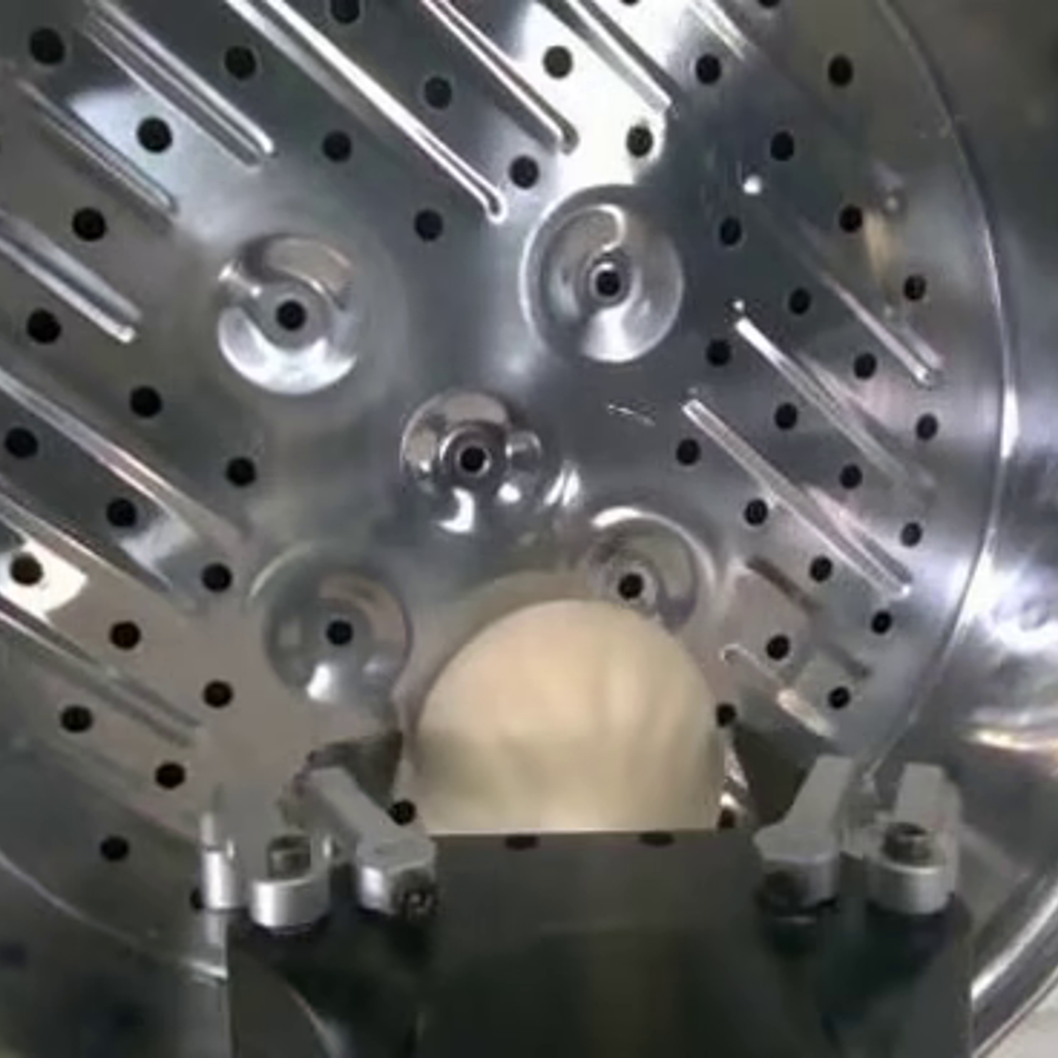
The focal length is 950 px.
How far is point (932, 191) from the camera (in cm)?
23.6
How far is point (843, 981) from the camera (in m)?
0.136
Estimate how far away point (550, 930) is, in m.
0.147
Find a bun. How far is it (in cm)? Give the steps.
Position in the image: (562, 725)
Endpoints: (421, 715), (714, 715)
Apparent span = 714 - 421 = 293 px
Actual span ~ 7.3 cm
Distance = focal length * actual span / apparent span = 950 * 7.3 / 293 = 23.7 cm
